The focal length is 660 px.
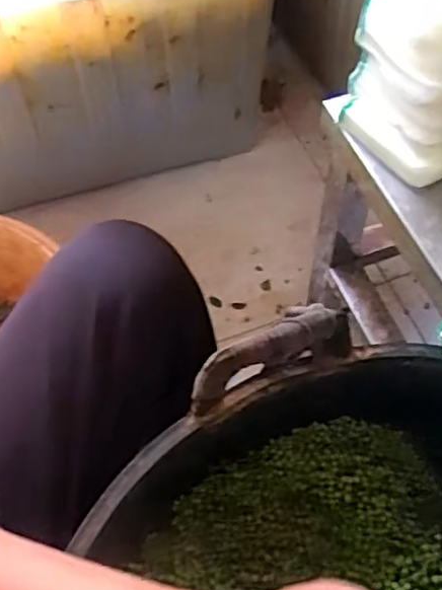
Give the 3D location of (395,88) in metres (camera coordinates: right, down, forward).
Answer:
(0.133, -0.157, 0.502)

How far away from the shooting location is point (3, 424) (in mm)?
600

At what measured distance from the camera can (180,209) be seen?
115.0 cm

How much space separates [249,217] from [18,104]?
0.41m

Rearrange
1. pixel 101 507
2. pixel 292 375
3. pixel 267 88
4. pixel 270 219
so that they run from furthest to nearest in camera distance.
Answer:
1. pixel 267 88
2. pixel 270 219
3. pixel 292 375
4. pixel 101 507

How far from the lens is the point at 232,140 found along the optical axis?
117.6 cm

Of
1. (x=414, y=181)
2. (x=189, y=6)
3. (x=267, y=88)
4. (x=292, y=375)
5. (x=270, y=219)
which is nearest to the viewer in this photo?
(x=292, y=375)

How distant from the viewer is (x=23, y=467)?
24.04 inches

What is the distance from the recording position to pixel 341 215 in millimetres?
705

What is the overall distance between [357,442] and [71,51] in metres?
0.62

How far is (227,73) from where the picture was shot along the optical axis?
101.9 cm

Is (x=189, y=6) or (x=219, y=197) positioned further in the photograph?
(x=219, y=197)

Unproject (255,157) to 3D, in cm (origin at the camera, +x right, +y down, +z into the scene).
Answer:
(6.5, -25.0, 121.9)

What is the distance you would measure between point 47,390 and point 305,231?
0.62 metres

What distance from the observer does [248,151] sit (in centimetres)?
123.3

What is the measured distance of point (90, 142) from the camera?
1.03 metres

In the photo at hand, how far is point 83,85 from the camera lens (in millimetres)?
933

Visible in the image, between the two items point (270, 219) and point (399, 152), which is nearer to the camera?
point (399, 152)

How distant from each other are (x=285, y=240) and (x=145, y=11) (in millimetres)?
419

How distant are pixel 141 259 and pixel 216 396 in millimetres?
148

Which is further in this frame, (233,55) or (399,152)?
(233,55)

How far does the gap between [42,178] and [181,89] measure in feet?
0.91

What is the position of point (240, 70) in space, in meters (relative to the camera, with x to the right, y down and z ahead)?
(0.032, -0.347, 1.040)
